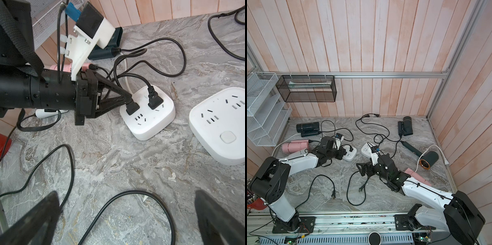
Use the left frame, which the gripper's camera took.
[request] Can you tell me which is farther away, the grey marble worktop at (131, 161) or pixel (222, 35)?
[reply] pixel (222, 35)
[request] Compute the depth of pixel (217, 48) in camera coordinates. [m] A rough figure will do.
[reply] 0.31 metres
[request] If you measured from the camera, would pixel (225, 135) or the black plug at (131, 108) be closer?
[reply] pixel (225, 135)
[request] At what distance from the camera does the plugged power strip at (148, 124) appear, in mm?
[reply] 255 millimetres
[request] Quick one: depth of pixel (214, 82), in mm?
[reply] 270 millimetres
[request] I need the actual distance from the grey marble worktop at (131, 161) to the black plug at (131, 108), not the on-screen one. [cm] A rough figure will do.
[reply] 10 centimetres
